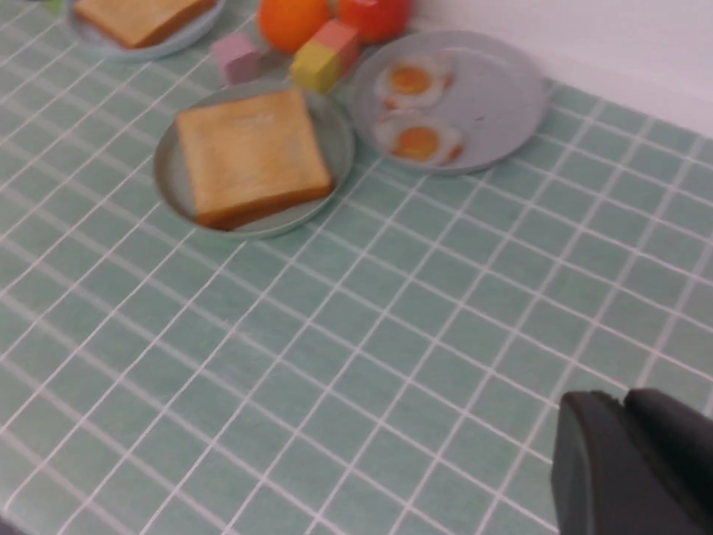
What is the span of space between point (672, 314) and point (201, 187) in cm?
39.9

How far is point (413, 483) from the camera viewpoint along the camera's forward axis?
47.2 centimetres

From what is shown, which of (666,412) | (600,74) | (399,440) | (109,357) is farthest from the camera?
(600,74)

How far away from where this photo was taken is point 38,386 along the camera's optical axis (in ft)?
1.754

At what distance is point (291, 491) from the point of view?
0.474m

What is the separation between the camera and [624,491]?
0.086 metres

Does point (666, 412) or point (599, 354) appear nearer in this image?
point (666, 412)

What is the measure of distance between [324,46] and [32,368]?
1.330 feet

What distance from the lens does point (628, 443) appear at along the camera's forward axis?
0.095 m

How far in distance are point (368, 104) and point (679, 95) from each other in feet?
0.962

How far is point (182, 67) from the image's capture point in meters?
0.739

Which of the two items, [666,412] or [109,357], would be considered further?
[109,357]

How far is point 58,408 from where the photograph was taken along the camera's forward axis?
0.523m

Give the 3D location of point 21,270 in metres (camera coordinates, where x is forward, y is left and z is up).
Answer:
(0.601, 0.301, -0.002)

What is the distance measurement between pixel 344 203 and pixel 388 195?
0.041m

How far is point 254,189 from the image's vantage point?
1.921ft

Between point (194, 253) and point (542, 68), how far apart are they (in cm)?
39.7

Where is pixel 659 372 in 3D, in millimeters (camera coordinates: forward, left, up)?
(508, -225, -78)

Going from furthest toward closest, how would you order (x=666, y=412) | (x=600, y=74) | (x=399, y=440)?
(x=600, y=74)
(x=399, y=440)
(x=666, y=412)

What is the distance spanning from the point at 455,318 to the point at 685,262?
196 millimetres

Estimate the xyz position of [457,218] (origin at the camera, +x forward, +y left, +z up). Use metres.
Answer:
(0.602, -0.090, 0.044)

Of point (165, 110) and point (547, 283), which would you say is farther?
point (165, 110)

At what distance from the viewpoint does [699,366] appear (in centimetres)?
50.9
